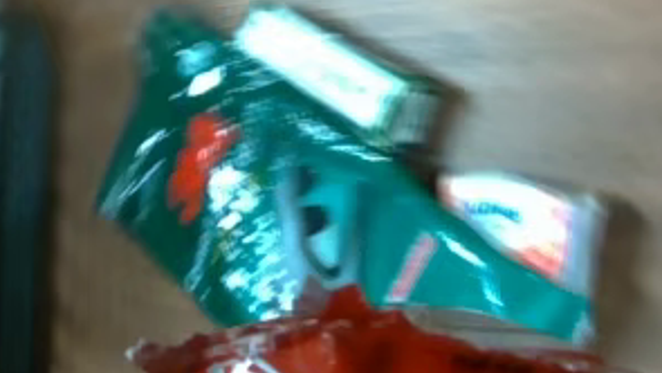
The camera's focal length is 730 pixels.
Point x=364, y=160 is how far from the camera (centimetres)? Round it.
~31 centimetres
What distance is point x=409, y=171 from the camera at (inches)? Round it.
~12 inches
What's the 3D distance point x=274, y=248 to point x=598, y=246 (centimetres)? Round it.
~15 centimetres
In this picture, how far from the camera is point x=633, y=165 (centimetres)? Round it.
~27 centimetres
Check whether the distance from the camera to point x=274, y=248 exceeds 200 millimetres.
yes
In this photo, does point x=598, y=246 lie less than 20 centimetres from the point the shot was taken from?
no
